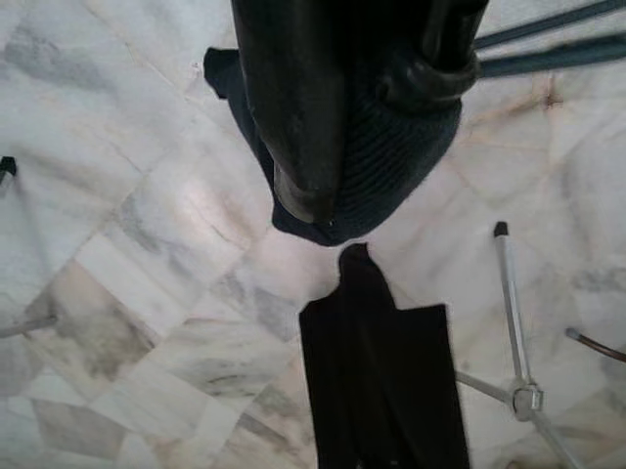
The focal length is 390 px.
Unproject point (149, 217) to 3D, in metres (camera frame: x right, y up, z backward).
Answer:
(-0.361, 0.052, -0.856)

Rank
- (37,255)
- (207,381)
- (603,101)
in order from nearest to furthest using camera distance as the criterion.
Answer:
(603,101), (37,255), (207,381)

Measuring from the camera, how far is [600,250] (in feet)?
2.989

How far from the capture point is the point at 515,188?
834 millimetres

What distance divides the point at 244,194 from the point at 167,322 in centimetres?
41.6

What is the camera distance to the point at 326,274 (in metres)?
0.932

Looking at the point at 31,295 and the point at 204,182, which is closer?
the point at 204,182

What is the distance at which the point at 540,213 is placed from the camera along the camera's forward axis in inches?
33.92

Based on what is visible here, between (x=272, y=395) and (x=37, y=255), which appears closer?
(x=37, y=255)

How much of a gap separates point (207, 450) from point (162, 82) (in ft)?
3.708

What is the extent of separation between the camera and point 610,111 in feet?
2.519

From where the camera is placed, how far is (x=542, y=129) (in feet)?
2.553

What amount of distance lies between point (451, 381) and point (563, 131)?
567 millimetres

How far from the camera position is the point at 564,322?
3.313 ft

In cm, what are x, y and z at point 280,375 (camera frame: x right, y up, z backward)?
(-9.6, -38.0, -110.4)

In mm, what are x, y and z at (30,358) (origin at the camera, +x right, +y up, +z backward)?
(-769, -318, -1054)

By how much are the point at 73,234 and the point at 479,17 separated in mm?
976

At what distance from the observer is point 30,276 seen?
923mm

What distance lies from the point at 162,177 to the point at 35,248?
0.363 m

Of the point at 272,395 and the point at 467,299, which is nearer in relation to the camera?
the point at 467,299

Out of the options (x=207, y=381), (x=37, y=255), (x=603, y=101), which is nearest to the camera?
(x=603, y=101)

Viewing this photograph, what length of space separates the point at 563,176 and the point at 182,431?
4.129ft

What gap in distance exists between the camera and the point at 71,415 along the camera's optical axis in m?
1.177
